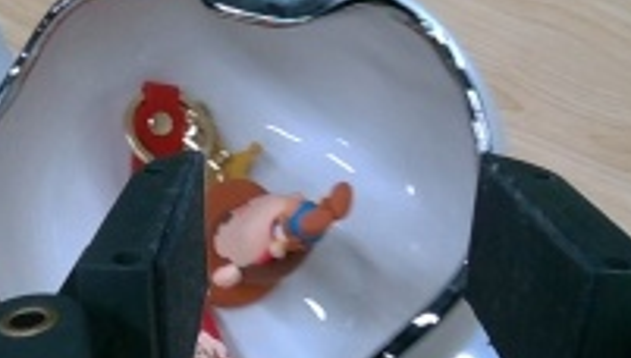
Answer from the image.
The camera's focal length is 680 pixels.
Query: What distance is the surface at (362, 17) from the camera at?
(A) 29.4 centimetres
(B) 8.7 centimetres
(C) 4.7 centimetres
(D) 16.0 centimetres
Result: D
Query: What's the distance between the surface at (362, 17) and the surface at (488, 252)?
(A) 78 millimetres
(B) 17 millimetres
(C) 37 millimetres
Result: A
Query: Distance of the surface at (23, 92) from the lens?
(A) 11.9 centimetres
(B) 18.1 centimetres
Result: B
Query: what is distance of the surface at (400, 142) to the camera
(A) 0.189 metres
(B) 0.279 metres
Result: A
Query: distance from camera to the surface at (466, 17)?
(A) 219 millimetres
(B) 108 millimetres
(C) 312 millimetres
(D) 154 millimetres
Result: C
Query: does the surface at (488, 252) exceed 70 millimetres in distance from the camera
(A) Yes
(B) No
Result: A
